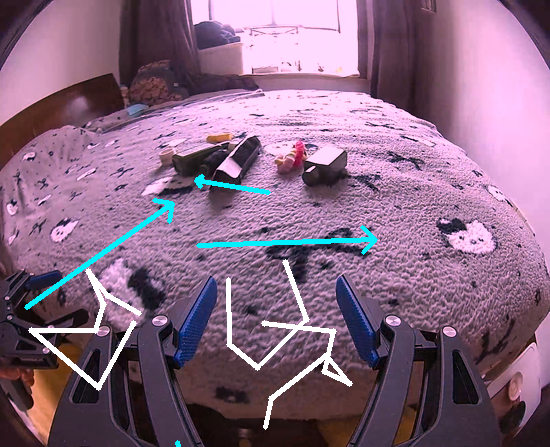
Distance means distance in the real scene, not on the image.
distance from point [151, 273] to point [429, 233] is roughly 27.9 cm
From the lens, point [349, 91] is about 136.8 cm away.
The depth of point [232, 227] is 21.0 cm.
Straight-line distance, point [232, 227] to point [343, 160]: 17.8 cm.
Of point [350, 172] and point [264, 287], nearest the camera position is point [264, 287].
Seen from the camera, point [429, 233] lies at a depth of 18.0 cm.
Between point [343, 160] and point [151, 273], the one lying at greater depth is point [343, 160].
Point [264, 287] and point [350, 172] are 20.8 cm apart.
